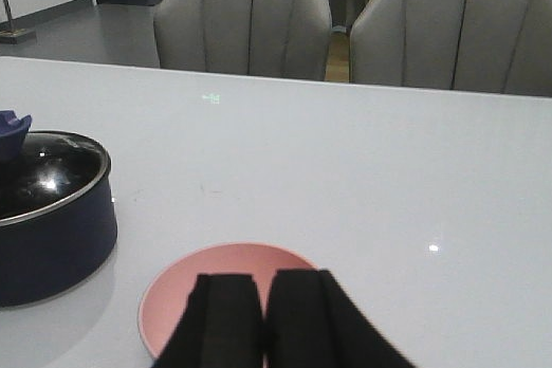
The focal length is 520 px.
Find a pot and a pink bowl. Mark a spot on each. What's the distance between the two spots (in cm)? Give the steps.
Pot: pixel (16, 220), depth ≈ 39.8 cm
Pink bowl: pixel (164, 301), depth ≈ 37.7 cm
Offset in the image plane ≈ 12.9 cm
Depth offset = 39.8 − 37.7 = 2.1 cm
Distance = √(offset in the image plane² + depth offset²) = √(12.9² + 2.1²) = 13.1 cm
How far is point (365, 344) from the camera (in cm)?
8.5
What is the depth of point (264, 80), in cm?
93.2
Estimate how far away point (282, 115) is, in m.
0.791
